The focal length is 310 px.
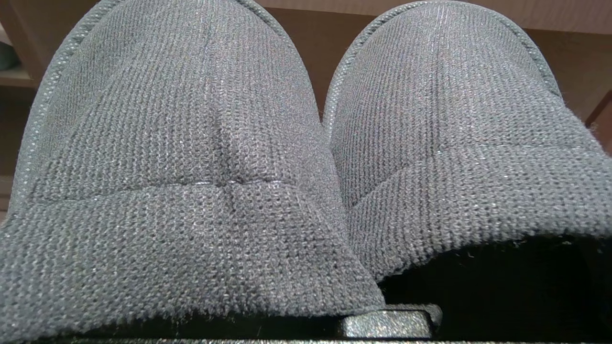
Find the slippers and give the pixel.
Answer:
(191, 143)

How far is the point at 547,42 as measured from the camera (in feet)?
1.885

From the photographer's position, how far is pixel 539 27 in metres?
0.562
